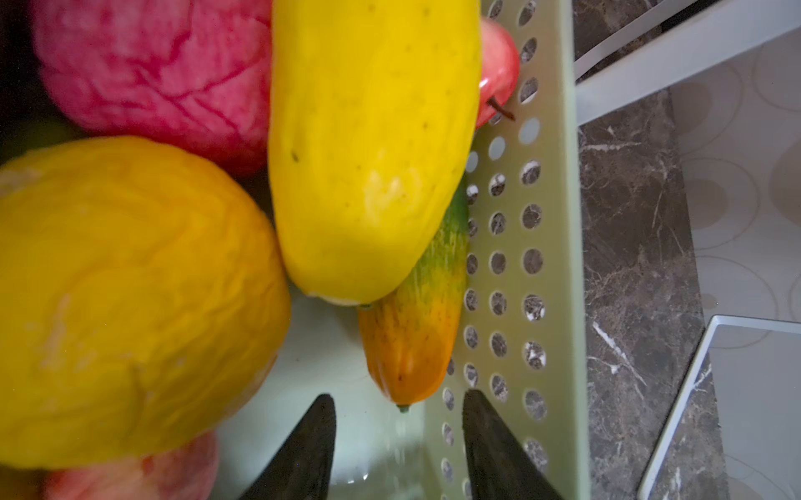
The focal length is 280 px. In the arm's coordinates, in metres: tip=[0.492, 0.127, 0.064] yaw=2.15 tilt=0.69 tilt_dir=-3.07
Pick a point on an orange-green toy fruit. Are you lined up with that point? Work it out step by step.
Orange-green toy fruit: at (412, 338)
Going straight down, the gripper lands at: (386, 395)
Offset right in the image ≈ 0.007 m
Offset up in the image ≈ 0.020 m
Image right, in the arm's axes = (cos(yaw), sin(yaw)) = (cos(2.15), sin(2.15)) = (-0.547, 0.837)
Image up, in the arm's axes = (-sin(yaw), cos(yaw)) = (-0.837, -0.547)
Move = offset right × image right + offset up × image up = 0.007 × (-0.547, 0.837) + 0.020 × (-0.837, -0.547) = (-0.021, -0.005) m
New position = tip + move = (0.492, 0.127) + (-0.021, -0.005) = (0.471, 0.122) m
Length of the move = √((-0.021)² + (-0.005)²) = 0.022 m
Lined up (within 0.02 m)? 0.022 ≥ 0.02, so no
